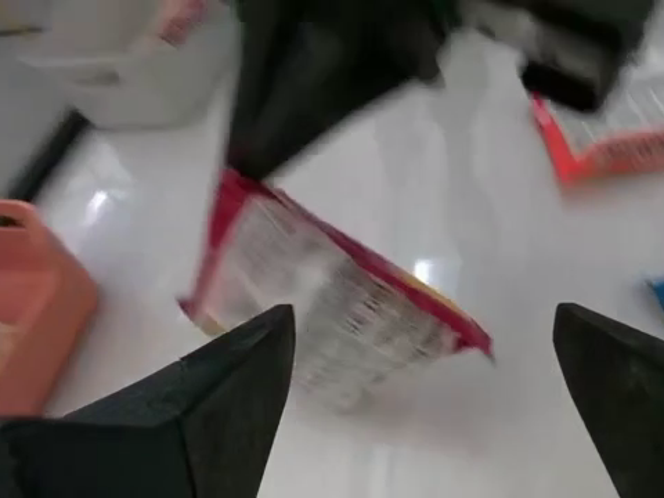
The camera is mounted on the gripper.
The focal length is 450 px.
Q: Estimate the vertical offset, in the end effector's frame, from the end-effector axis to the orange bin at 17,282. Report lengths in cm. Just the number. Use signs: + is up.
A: -8.5
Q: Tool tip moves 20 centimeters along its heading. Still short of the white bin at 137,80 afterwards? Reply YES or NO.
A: YES
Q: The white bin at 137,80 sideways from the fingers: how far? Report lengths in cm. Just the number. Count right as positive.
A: -23.1
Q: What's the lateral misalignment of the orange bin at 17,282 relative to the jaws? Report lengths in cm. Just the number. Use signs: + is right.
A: -30.1
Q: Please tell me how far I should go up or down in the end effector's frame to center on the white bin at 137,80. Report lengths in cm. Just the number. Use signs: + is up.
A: 6.5
